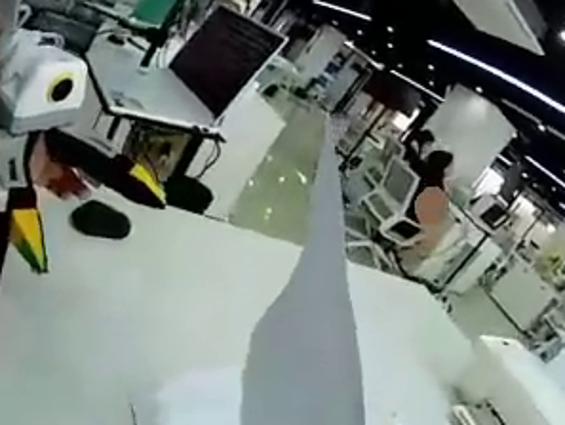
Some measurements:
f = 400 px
Checking: how far is point (350, 157) from my camera right now, in cm? Answer in JSON. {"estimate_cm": 491.8}
I want to know how far point (206, 269) is from the camera. Answer in cm. Answer in JSON. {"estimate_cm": 66.4}
Given point (554, 172) and point (164, 267), return the one closer to the camera. Answer in JSON. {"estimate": "point (164, 267)"}
From this vantage point, how far off is point (394, 344), in cm? Answer in JSON. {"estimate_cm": 80.4}
Who's closer to the camera, point (455, 73) or point (105, 231)? Answer in JSON. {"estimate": "point (105, 231)"}
So how far is point (554, 172) from point (206, 269), in cm? Answer in JSON. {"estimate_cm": 601.9}
